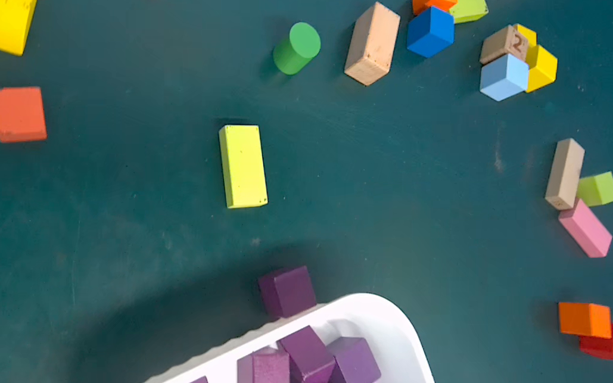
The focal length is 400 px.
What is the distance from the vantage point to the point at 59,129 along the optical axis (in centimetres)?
25.0

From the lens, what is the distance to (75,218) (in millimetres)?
248

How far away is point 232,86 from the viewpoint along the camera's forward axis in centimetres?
32.9

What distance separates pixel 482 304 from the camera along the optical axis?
1.446ft

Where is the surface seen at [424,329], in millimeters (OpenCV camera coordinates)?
(100, 116, 397)

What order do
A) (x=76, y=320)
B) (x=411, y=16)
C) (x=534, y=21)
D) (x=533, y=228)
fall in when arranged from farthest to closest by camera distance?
(x=534, y=21) → (x=533, y=228) → (x=411, y=16) → (x=76, y=320)

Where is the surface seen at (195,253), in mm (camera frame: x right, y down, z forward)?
(-85, 44, 291)

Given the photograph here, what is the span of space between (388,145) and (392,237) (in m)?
0.08

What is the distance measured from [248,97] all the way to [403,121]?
165 millimetres

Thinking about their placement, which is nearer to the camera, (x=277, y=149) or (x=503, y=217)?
(x=277, y=149)

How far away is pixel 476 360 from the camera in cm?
42.4

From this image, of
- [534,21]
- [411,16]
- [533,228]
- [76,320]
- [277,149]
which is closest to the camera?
[76,320]

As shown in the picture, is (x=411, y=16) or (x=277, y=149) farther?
(x=411, y=16)

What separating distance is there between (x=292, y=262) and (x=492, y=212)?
242mm

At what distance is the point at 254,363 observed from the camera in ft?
0.89

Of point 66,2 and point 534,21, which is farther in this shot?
point 534,21

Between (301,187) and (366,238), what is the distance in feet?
0.24

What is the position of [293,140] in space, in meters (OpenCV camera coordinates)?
(-0.014, -0.040, 0.353)

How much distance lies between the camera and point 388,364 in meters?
0.33

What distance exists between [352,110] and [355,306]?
0.571 feet

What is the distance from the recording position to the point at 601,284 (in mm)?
544

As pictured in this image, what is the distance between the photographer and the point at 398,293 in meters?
0.39

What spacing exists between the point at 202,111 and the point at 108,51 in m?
0.08
